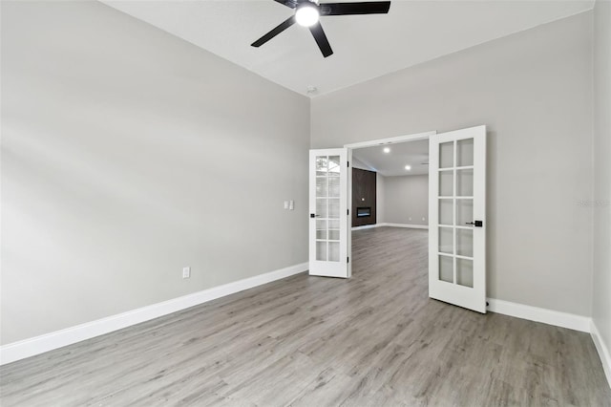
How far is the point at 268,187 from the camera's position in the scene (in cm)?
404

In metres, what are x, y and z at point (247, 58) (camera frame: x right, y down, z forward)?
(-0.78, -1.95, 3.44)

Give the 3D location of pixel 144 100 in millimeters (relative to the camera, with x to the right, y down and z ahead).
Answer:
(-1730, -1104, 2746)

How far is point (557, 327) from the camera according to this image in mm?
2566

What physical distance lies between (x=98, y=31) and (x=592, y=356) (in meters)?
5.25

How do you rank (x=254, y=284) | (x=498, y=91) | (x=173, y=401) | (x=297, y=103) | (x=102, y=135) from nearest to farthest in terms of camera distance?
1. (x=173, y=401)
2. (x=102, y=135)
3. (x=498, y=91)
4. (x=254, y=284)
5. (x=297, y=103)

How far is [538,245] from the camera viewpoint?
271 centimetres

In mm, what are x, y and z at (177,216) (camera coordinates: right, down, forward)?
(-1503, 151, 2988)

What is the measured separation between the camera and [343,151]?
4242 millimetres

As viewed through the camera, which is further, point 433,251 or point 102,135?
point 433,251

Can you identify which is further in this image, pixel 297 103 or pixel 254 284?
pixel 297 103

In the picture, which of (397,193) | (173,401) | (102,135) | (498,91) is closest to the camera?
(173,401)

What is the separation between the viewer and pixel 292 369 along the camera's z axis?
76.4 inches

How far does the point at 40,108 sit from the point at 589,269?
17.1 ft

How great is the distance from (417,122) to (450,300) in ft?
7.77

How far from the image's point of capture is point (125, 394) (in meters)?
1.69

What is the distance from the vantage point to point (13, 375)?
188 cm

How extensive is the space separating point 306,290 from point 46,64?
11.9ft

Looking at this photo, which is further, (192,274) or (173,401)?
(192,274)

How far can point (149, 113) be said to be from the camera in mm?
2775

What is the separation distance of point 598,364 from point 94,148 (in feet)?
15.3

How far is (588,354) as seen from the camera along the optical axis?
83.4 inches

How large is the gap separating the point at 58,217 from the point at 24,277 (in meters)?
0.52
